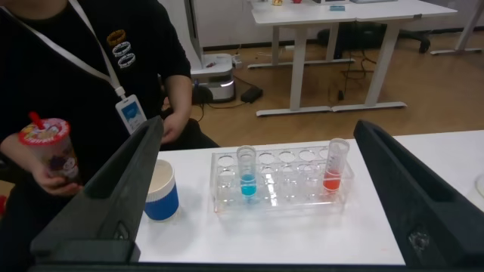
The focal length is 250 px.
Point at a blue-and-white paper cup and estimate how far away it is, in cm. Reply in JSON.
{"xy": [162, 204], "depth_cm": 39.1}
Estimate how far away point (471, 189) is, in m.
0.44
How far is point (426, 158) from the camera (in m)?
0.51
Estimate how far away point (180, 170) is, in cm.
52.1
